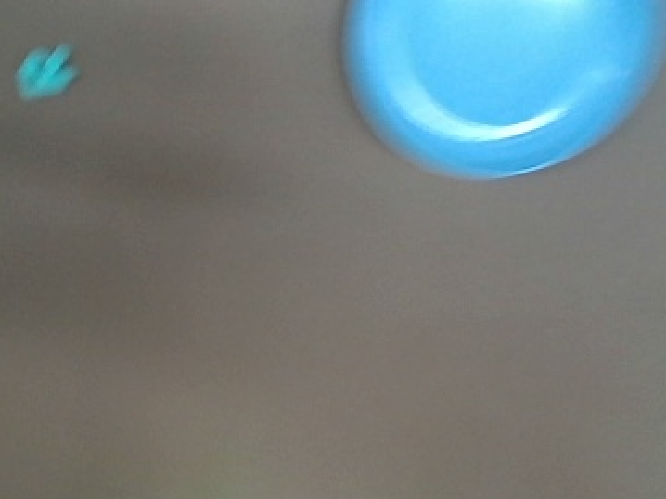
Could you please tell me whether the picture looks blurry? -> Yes, it looks blurry.
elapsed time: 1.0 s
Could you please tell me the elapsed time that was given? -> 1.0 s
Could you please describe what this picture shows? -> A blurry view of a plain grey-brown surface with a shiny, rounded blue dish partly in view at the top right and a small teal object at the top left.
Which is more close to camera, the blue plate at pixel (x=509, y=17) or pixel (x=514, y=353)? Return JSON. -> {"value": "blue plate at pixel (x=509, y=17)"}
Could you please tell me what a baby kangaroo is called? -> A joey.
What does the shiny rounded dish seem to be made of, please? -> It looks like plastic.
